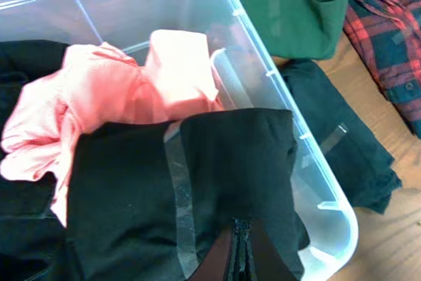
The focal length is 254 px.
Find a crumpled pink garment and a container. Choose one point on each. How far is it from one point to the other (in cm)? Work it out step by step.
Crumpled pink garment: pixel (103, 93), depth ≈ 21.0 cm
Container: pixel (328, 211), depth ≈ 18.1 cm
Offset in the image plane ≈ 19.9 cm
Depth offset = 21.0 - 18.1 = 2.9 cm
Straight-line distance = √(offset in the image plane² + depth offset²) = √(19.9² + 2.9²) = 20.1 cm
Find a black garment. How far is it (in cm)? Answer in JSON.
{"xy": [181, 194], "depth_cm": 16.7}
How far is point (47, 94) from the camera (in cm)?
19.8
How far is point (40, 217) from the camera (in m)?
0.191
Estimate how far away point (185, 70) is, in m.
0.209
